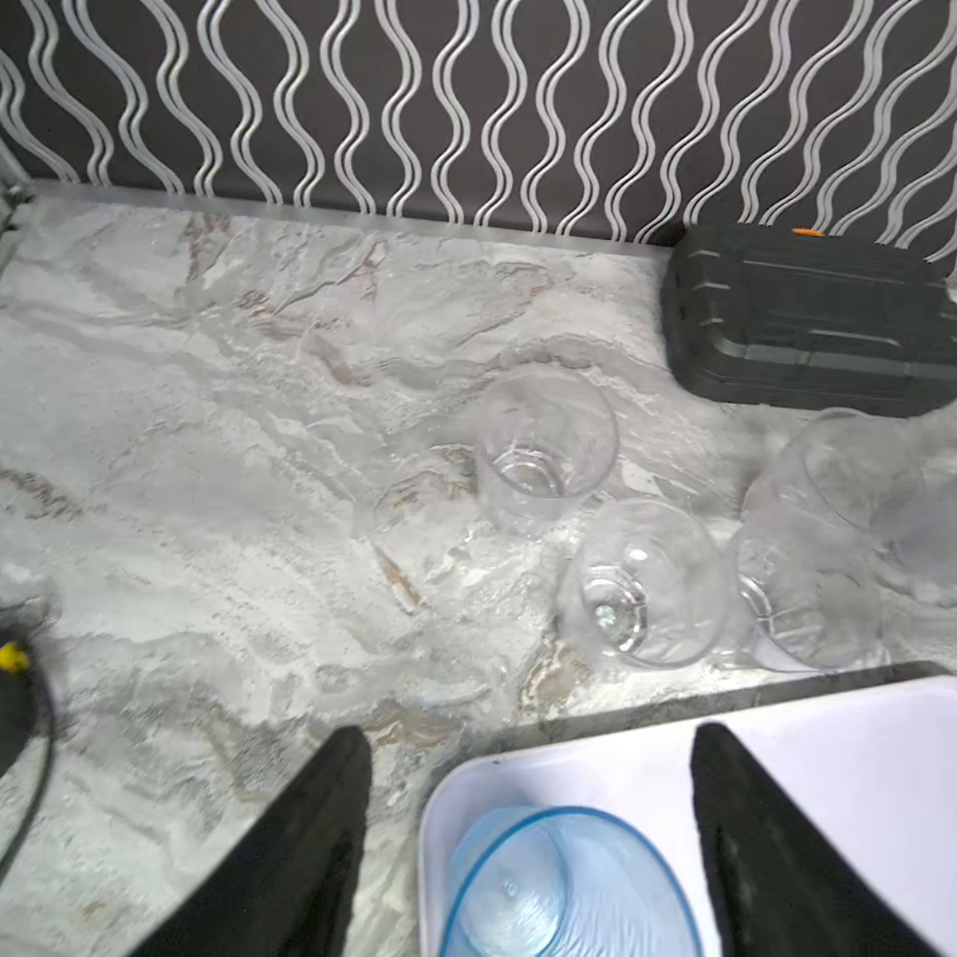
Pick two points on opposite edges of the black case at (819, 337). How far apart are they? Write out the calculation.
Physical size ≈ 14.1 cm
Edges: (813, 407), (828, 237)
Size in pixels = √((828 - 813)² + (407 - 237)²) = 171 px
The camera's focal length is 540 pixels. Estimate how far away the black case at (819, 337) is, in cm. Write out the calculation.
Distance from the camera = focal length · physical size / size in pixels = 540 · 14.1 / 171 = 44.5 cm
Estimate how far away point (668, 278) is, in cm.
46.1
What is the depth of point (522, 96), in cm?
43.1
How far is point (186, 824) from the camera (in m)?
0.266
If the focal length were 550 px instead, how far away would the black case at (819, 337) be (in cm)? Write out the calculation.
Distance from the camera = focal length · physical size / size in pixels = 550 · 14.1 / 171 = 45.4 cm
